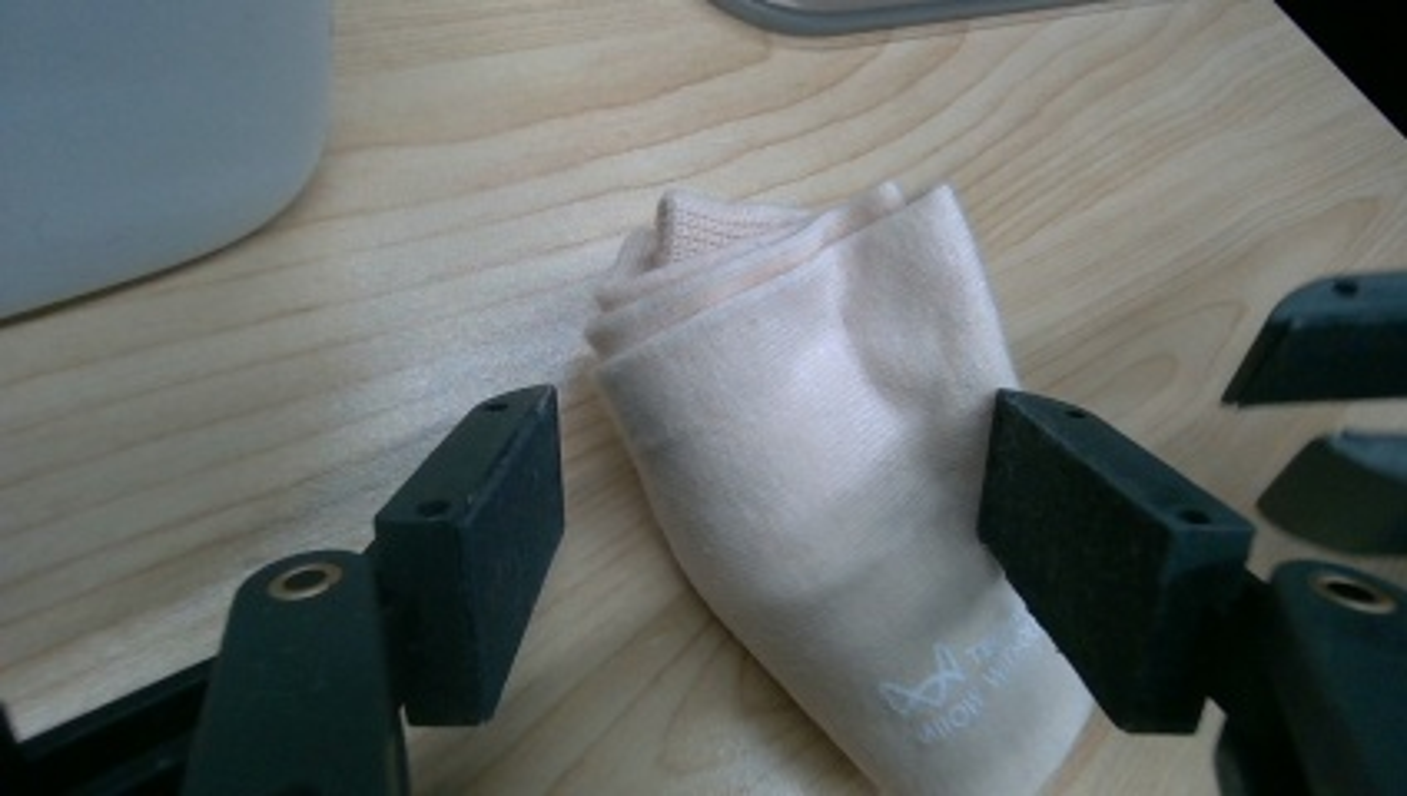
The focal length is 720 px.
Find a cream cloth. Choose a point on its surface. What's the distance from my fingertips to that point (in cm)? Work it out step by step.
Where the fingertips would meet: at (769, 440), depth: about 11.2 cm
Cream cloth: at (794, 336), depth: about 8.9 cm
Forward = object depth - fingertip depth = 8.9 - 11.2 = -2.3 cm
Right of the fingertips: about 0.1 cm
Down from the fingertips: about -1.4 cm
Distance = sqrt(forward^2 + right^2 + down^2) = sqrt((-2.3)^2 + 0.1^2 + (-1.4)^2) = 2.7 cm
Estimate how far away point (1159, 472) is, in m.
0.072
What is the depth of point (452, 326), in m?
0.117
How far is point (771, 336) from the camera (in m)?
0.087
